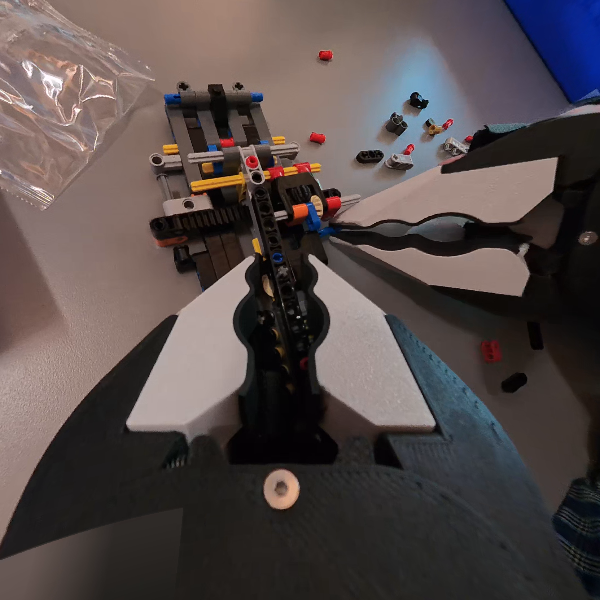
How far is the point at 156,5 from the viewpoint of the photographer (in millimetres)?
173

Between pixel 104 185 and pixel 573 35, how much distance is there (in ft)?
1.82

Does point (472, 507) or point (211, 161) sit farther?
point (211, 161)

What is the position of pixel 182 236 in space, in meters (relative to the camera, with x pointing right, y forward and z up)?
(-0.059, 0.137, 0.032)

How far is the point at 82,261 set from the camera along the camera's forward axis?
12.7cm

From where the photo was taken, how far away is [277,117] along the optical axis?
0.633 ft

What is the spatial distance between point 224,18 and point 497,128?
0.20 meters

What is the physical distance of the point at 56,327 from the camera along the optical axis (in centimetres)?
11.8

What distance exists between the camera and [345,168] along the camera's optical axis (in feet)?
0.68

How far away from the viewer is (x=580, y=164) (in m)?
0.12

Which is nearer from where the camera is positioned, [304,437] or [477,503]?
[477,503]

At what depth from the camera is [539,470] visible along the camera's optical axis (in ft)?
0.70

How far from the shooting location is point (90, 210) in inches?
5.21

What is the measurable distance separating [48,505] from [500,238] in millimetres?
183

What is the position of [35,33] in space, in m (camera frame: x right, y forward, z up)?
(-0.139, 0.136, 0.139)

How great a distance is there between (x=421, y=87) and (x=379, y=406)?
31.4cm

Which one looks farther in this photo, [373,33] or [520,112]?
[520,112]

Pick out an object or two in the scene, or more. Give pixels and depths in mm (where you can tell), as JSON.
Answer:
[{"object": "blue pin", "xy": [326, 231]}, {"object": "blue box", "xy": [566, 8], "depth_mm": 358}, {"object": "lego model", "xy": [225, 165], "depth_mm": 143}, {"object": "clear plastic bag", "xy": [12, 83]}]
